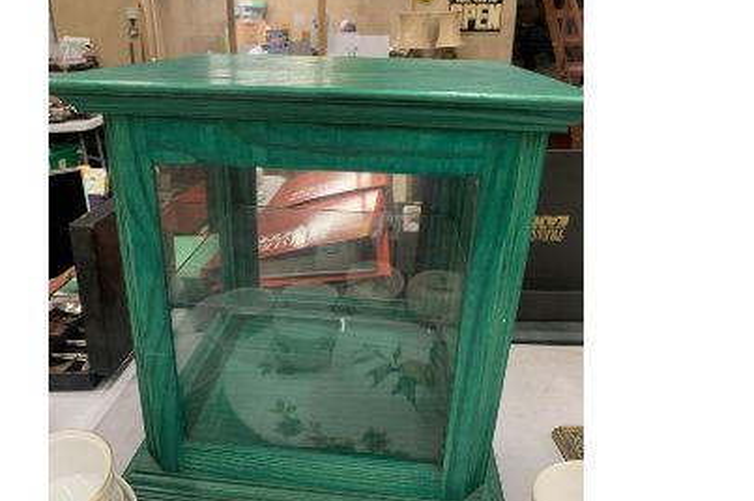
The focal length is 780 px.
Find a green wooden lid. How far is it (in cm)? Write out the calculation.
Location: (330, 92)
Edge pixels: (49, 85), (580, 100)
Apparent size = sqrt((580 - 49)^2 + (100 - 85)^2) = 531 px
Physical size: about 43.4 cm
Depth = focal length * physical size / apparent size = 780 * 43.4 / 531 = 63.8 cm
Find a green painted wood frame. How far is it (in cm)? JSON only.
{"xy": [330, 148], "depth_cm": 65.2}
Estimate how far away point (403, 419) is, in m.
0.830
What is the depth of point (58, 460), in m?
0.669
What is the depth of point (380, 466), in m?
0.795
